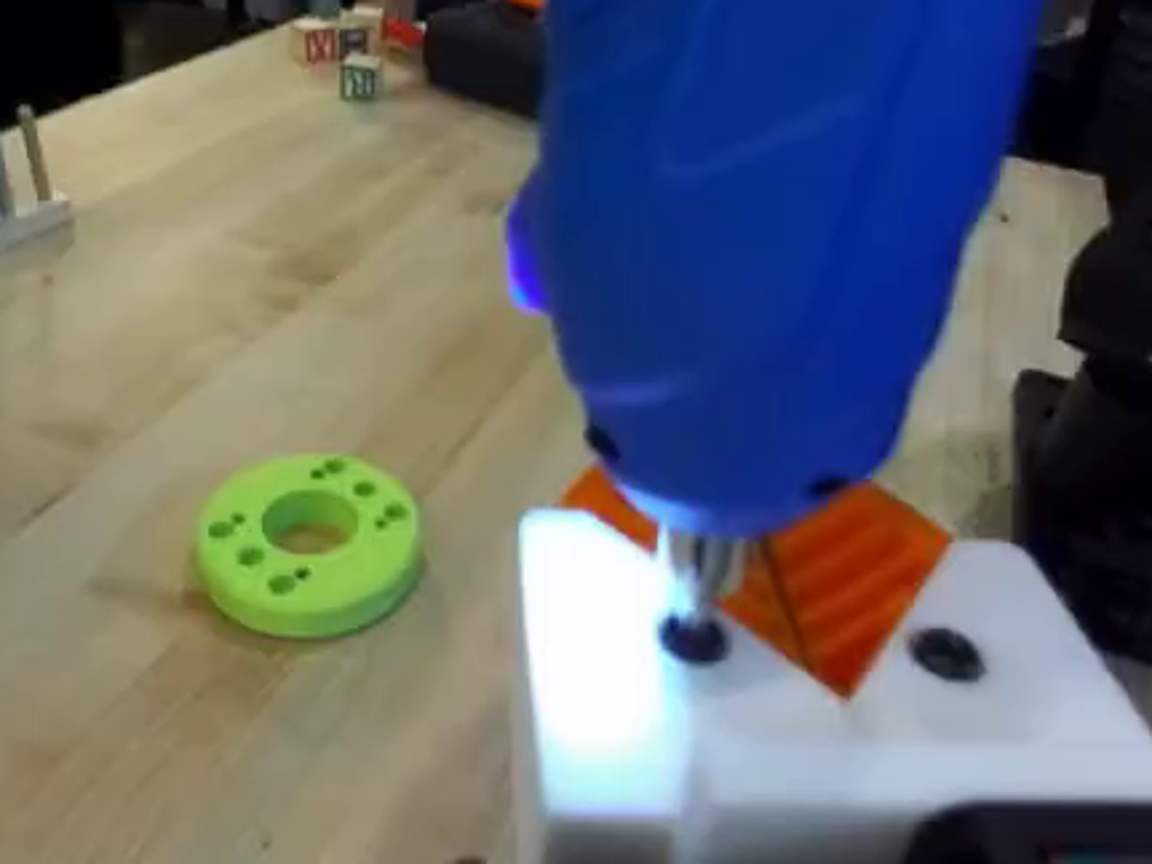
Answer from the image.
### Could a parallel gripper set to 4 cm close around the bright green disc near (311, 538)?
no

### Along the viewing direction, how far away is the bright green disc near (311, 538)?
Around 40.0 cm.

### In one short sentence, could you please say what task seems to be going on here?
A blue tool seems to be driving a screw into a white part.

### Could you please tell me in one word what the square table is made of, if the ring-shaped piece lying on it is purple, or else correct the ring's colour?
Green

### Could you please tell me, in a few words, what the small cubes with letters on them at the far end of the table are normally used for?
Children's play and learning letters

